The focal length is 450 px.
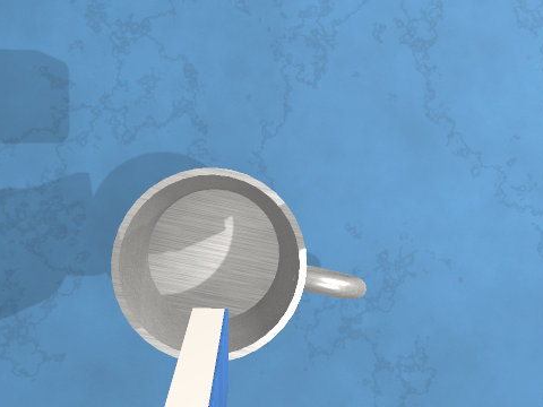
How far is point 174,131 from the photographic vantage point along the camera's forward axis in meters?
0.263

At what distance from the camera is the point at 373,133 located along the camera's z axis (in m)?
0.275

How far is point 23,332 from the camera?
0.248m

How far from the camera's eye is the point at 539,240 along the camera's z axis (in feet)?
0.928

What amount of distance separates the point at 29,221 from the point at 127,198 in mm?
55

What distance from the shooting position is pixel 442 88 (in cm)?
28.2

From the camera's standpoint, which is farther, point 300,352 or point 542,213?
point 542,213

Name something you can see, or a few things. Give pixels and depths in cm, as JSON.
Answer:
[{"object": "mug", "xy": [215, 260], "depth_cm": 25.7}]

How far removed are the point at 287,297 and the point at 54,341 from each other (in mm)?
142

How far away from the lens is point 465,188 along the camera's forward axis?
0.918 ft

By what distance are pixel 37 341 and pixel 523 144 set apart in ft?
1.029

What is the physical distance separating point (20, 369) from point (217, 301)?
0.114m

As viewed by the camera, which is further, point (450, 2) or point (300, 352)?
point (450, 2)

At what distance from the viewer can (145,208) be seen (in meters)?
0.196

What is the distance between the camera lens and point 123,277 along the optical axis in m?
0.190

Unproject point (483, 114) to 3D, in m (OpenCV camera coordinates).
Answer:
(0.133, -0.056, 0.284)

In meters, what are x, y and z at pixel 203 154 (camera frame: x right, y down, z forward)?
(-0.040, -0.029, 0.264)
